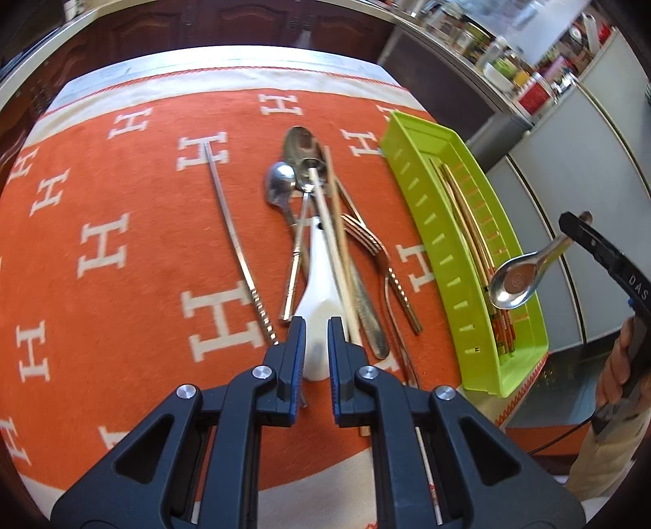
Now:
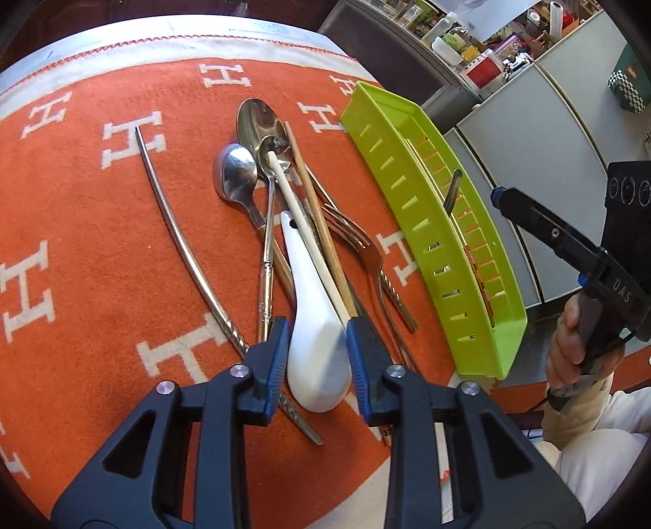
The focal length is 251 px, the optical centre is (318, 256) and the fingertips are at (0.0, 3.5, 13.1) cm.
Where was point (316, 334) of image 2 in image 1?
[317, 307]
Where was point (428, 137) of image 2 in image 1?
[463, 162]
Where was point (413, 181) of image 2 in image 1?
[433, 200]
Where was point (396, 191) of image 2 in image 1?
[420, 208]
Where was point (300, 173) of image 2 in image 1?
[330, 187]
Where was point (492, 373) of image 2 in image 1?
[493, 390]
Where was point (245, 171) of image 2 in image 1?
[287, 184]
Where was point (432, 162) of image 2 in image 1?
[466, 186]
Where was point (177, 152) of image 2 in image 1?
[236, 164]
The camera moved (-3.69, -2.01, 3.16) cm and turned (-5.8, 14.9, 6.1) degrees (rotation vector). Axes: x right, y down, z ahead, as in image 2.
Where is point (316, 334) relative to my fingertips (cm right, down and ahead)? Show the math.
Match in image 1: (317, 307)
Lens distortion: small
Without the rotation = (317, 307) rotated by (5.8, -14.9, -6.1) degrees = (255, 285)
Disparity in x = 255 − 316 = -61 px
Pixels from centre = 255 − 318 = -63 px
Depth = (focal length × move right − pixels from centre × move ahead) / disparity = (251 × (-3.69) − (-63) × 3.16) / (-61) = (-926.19 − (-199.08)) / (-61) = -727.11 / (-61) = 11.9 cm
Right of the camera = (x − centre x) × depth / focal length = (316 − 318) × 11.9 / 251 = -0.1 cm
Down from the camera = (y − centre y) × depth / focal length = (334 − 256) × 11.9 / 251 = 3.7 cm
From the fingertips = (right, down, depth) − fingertips = (-0.1, 3.7, 11.9) − (0.0, 3.5, 13.1) = (-0.1, 0.2, -1.2) cm
Between the fingers? yes
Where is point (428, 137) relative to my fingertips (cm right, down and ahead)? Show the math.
Match in image 1: (463, 162)
Lens distortion: too large to triangulate
Estimated depth ≈ 27.0 cm
Right of the camera ≈ 13.9 cm
Down from the camera ≈ -15.0 cm
From the fingertips = (right, down, depth) − fingertips = (13.9, -15.0, 27.0) − (0.0, 3.5, 13.1) = (13.9, -18.5, 13.9) cm
Between the fingers? no
